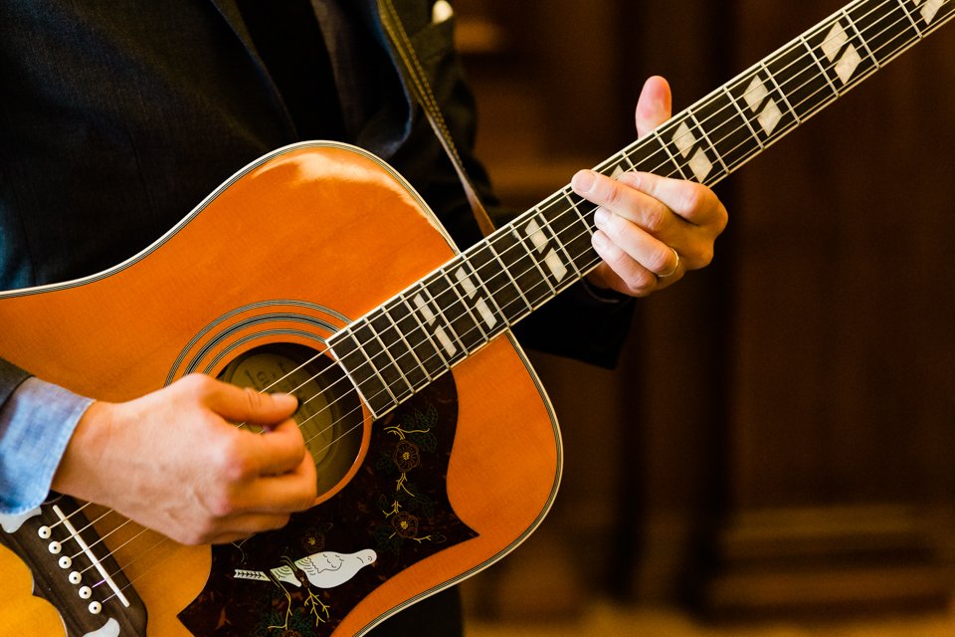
What's the distance from my viewpoint to the guitar soundhole? Round it. Write numbers in words. -> Thirty-one inches.
need distance the point at (572, 306) to the fret wire @ (399, 340)
Round it. Write numbers in words. -> Seven inches.
Does the point at (572, 306) or the point at (184, 249) sit farther from the camera? -> The point at (572, 306).
Measure the guitar soundhole @ (314, 401) to the point at (144, 218), straight line. Round it. Write numbers in words. -> Six inches.
Give me the range from the camera to the fret wire @ (399, 340). Round it. Write numbers in words. -> Thirty-one inches.
Looking at this photo, what's the depth of the point at (336, 408)? Round it. Write numbers in words. -> Thirty-one inches.
